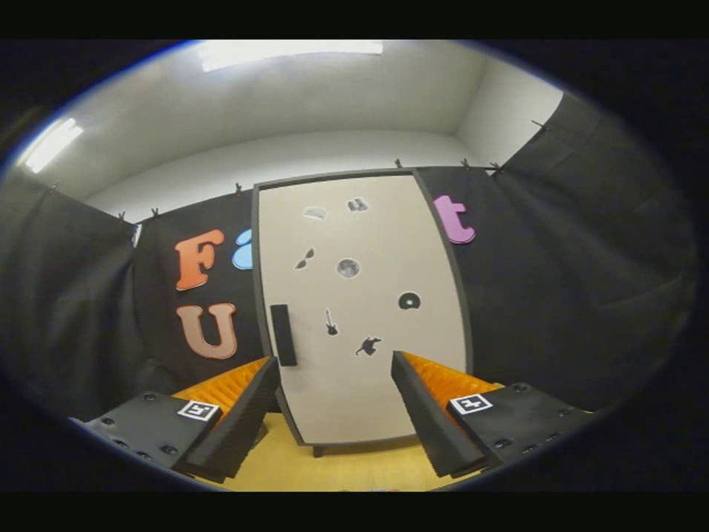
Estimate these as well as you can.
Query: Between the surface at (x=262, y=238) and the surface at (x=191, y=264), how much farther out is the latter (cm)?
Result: 43 cm
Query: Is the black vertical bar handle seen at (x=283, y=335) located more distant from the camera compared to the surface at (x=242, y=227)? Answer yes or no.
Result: no
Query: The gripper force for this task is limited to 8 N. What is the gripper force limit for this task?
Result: The gripper force limit is 8 N.
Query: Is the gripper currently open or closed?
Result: The gripper is open.
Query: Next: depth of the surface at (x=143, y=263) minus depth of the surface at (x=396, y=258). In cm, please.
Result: 44 cm
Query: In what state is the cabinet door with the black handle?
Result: It is shut.
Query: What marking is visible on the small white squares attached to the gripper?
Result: Each white square bears a black, marker-like symbol.
